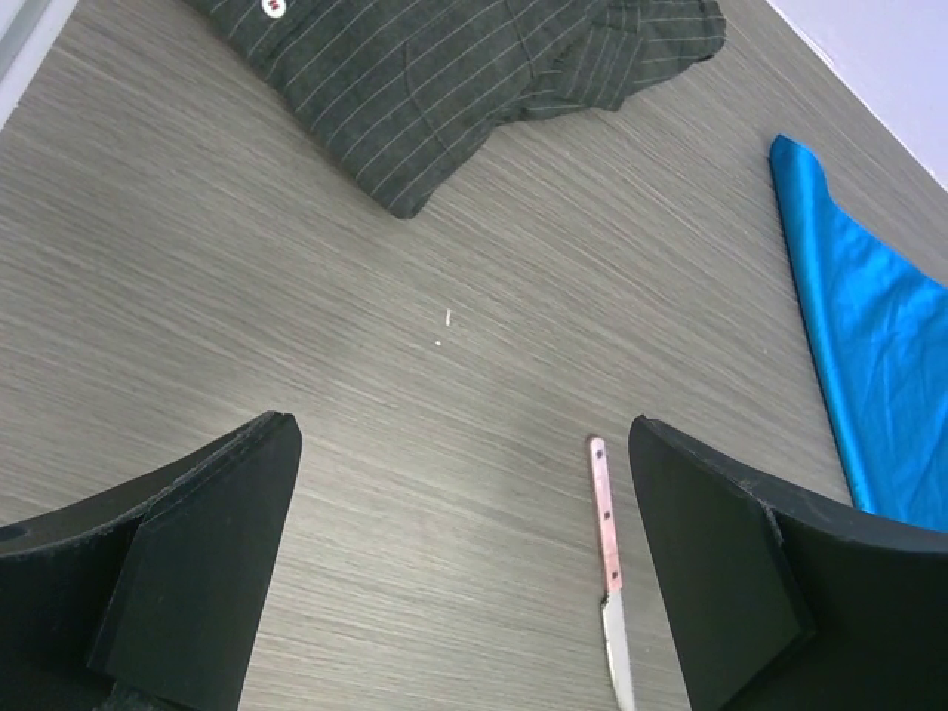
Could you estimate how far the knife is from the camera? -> 0.433 m.
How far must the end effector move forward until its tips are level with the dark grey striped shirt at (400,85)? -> 0.227 m.
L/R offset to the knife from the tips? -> Right: 0.107 m.
